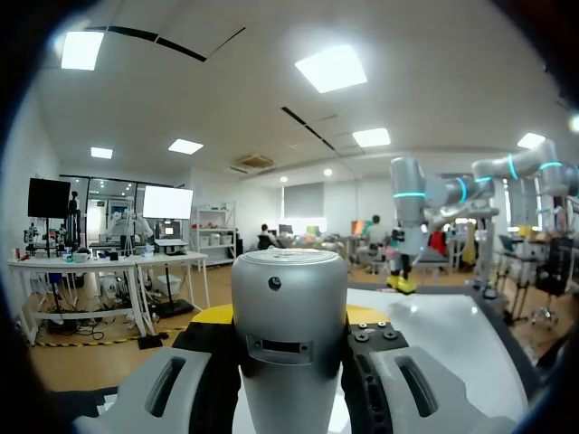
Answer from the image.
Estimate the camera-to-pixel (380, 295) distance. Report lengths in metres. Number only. 0.66
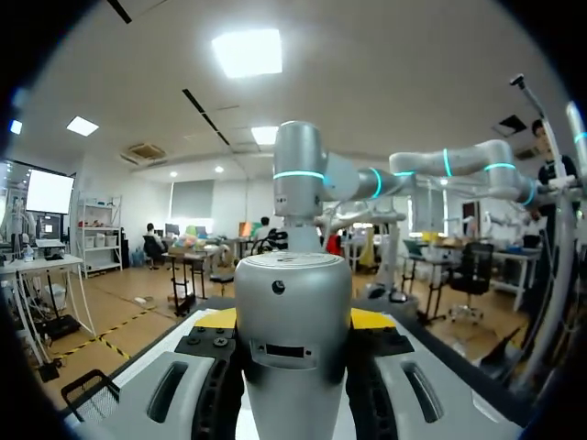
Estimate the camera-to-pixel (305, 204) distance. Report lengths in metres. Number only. 0.35
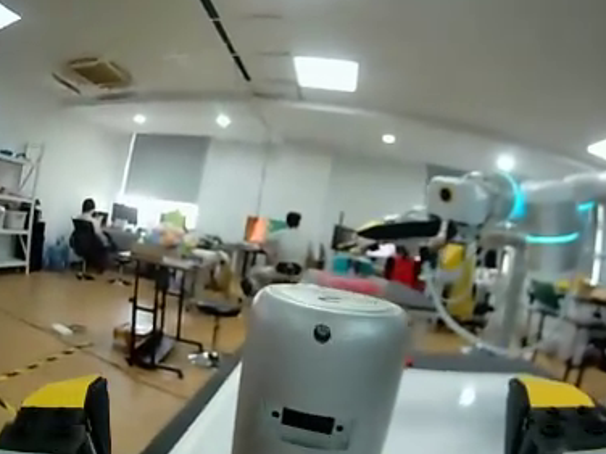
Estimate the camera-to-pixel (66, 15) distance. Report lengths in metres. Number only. 2.06
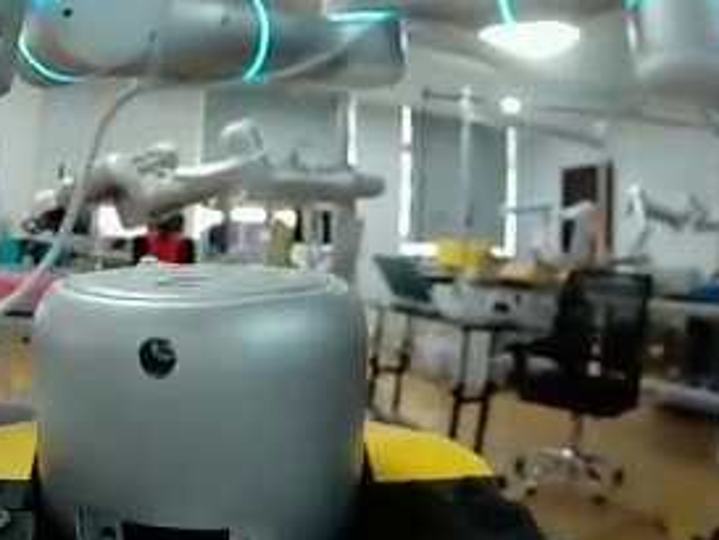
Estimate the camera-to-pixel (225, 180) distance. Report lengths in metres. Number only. 1.41
